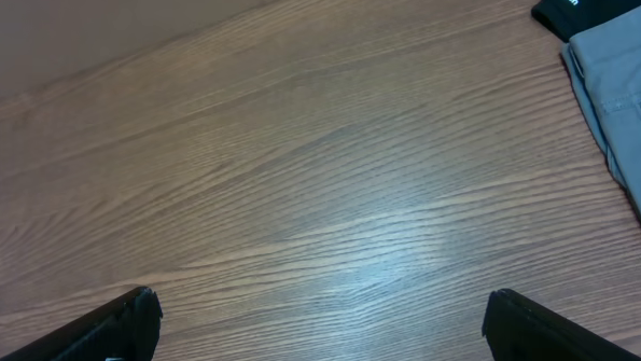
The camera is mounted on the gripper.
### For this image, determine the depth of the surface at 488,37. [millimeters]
About 443 mm.

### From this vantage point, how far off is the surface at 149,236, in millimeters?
About 450 mm.

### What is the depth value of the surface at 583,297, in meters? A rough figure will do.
About 0.32 m.

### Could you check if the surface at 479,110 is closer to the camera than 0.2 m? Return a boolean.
False

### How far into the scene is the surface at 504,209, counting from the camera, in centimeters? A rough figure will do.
About 37 cm.

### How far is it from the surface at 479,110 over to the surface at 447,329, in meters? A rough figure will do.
About 0.25 m.

